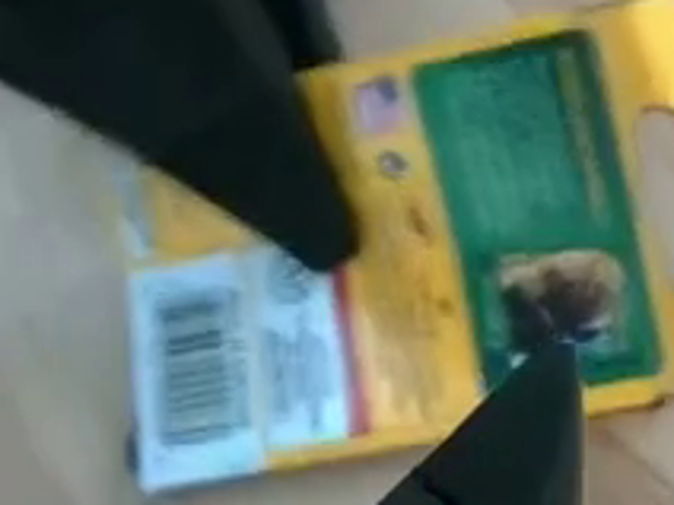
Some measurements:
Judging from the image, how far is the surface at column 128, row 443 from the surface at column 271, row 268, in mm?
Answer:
44 millimeters
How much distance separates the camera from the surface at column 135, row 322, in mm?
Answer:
222 millimeters
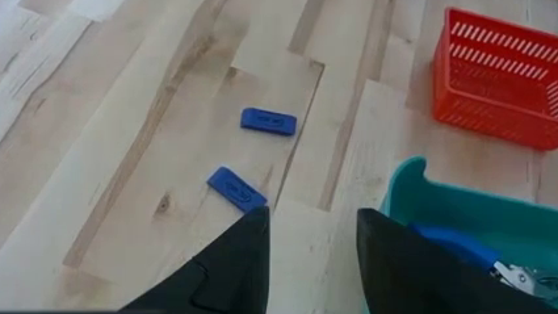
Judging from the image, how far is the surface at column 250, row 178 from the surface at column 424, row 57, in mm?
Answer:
245 millimeters
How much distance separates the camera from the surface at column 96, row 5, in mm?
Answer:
425 millimeters
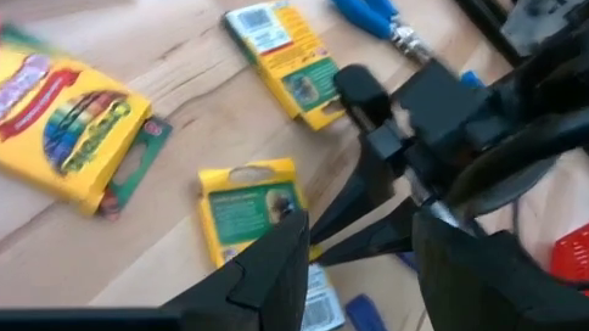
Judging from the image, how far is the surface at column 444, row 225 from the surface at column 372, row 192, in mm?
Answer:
166 millimeters
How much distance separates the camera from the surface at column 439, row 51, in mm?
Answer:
453 millimeters
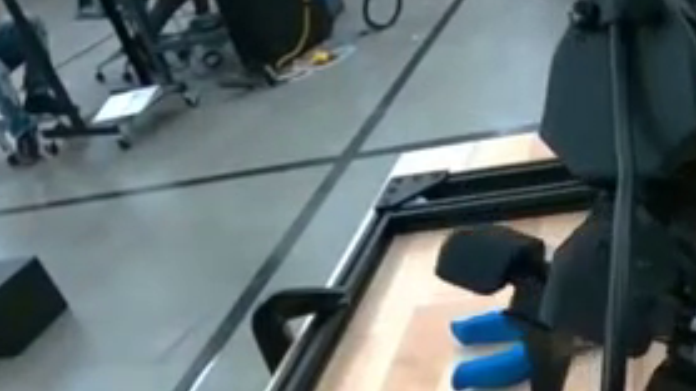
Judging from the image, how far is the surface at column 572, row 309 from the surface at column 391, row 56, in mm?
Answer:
4047 millimeters
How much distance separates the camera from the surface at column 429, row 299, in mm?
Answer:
638 millimeters
